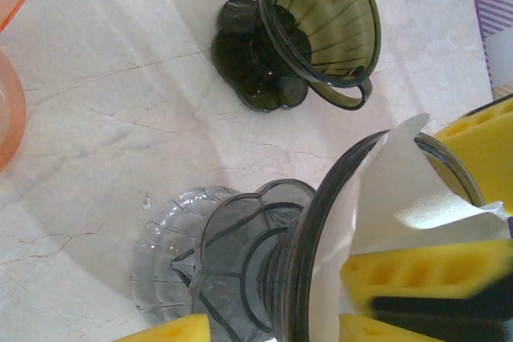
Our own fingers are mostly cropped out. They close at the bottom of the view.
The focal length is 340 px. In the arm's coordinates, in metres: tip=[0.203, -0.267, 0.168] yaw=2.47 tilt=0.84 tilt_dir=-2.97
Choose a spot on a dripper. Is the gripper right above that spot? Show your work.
Dripper: at (248, 280)
Going straight down, the gripper lands at: (271, 331)
Gap right in the image ≈ 0.026 m, after correcting for the viewing angle (in raw pixels, the point is left of the landing spot)
Gap up in the image ≈ 0.009 m
Image right, in the arm's axes = (cos(yaw), sin(yaw)) = (cos(2.47), sin(2.47)) = (-0.783, 0.622)
Image up, in the arm's axes = (-sin(yaw), cos(yaw)) = (-0.622, -0.783)
Move = gap right × image right + gap up × image up = 0.026 × (-0.783, 0.622) + 0.009 × (-0.622, -0.783) = (-0.026, 0.009) m
Goal = tip + move = (0.203, -0.267) + (-0.026, 0.009) = (0.177, -0.258) m
Length of the move = √((-0.026)² + 0.009²) = 0.028 m
Lined up (within 0.02 m)? 0.028 ≥ 0.02, so no
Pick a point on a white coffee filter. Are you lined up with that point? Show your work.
White coffee filter: at (385, 195)
Going straight down, the gripper lands at: (271, 331)
Gap right in the image ≈ 0.029 m
Gap up in the image ≈ 0.038 m
Image right, in the arm's axes = (cos(yaw), sin(yaw)) = (cos(2.47), sin(2.47)) = (-0.783, 0.622)
Image up, in the arm's axes = (-sin(yaw), cos(yaw)) = (-0.622, -0.783)
Move = gap right × image right + gap up × image up = 0.029 × (-0.783, 0.622) + 0.038 × (-0.622, -0.783) = (-0.046, -0.012) m
Goal = tip + move = (0.203, -0.267) + (-0.046, -0.012) = (0.157, -0.279) m
Length of the move = √((-0.046)² + (-0.012)²) = 0.048 m
Lined up (within 0.02 m)? 0.048 ≥ 0.02, so no
